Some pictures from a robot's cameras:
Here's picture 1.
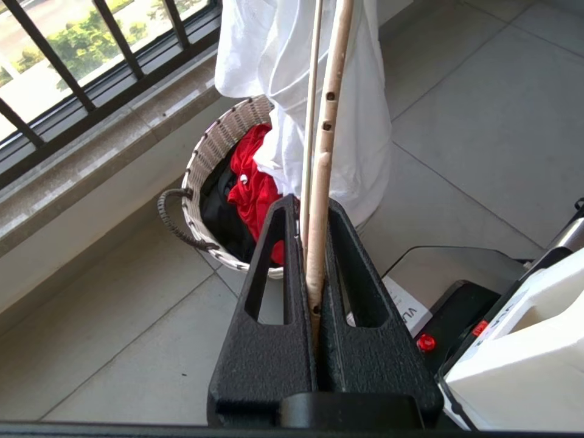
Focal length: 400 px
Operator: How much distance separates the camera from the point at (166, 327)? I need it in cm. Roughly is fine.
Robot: about 100 centimetres
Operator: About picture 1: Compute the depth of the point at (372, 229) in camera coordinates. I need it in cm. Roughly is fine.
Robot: about 111 centimetres
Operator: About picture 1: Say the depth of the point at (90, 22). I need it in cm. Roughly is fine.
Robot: about 83 centimetres
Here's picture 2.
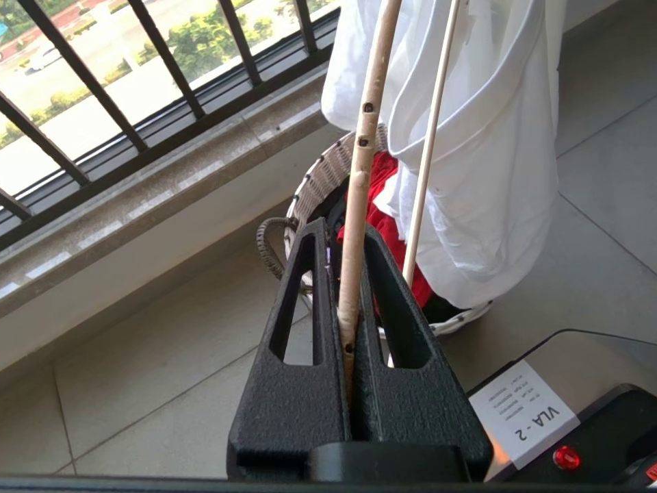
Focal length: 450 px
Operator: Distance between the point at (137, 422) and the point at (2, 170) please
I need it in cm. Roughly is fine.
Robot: about 62 centimetres
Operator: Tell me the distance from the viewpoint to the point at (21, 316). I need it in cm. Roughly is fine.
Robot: about 93 centimetres
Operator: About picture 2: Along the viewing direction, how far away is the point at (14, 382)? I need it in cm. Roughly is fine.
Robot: about 108 centimetres
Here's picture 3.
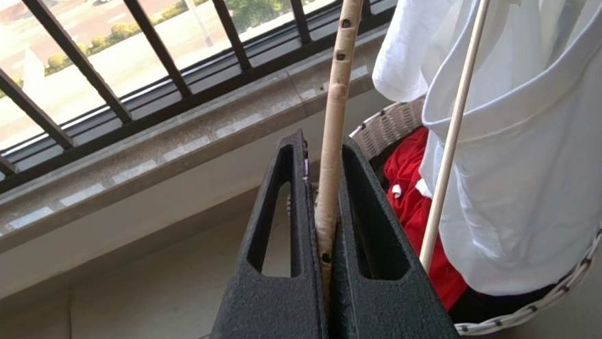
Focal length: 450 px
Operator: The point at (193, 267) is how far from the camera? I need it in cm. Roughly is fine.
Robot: about 111 centimetres
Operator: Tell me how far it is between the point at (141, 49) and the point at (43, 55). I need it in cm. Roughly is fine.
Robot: about 19 centimetres
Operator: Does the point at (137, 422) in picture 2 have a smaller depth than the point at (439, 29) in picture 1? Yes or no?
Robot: yes
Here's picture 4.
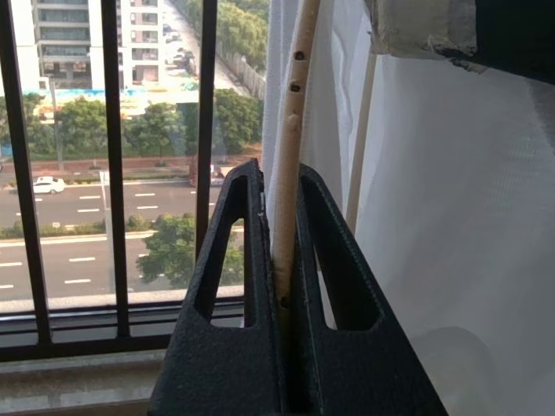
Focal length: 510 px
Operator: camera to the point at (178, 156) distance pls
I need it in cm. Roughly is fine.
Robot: about 90 centimetres
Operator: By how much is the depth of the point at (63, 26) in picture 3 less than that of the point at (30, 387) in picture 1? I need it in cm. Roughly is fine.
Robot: 15 centimetres
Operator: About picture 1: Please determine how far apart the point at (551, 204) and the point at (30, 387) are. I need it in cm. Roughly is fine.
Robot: about 144 centimetres
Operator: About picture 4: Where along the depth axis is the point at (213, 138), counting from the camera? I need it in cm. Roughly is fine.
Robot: about 90 centimetres
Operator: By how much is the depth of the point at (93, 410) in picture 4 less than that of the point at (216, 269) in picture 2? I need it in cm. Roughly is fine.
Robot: 29 centimetres
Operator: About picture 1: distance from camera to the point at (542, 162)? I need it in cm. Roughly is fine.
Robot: about 114 centimetres
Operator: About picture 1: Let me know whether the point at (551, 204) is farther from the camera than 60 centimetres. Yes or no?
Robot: yes
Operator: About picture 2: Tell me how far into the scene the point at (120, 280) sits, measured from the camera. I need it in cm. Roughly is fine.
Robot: about 101 centimetres
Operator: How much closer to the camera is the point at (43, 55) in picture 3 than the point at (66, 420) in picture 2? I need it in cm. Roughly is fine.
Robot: 18 centimetres
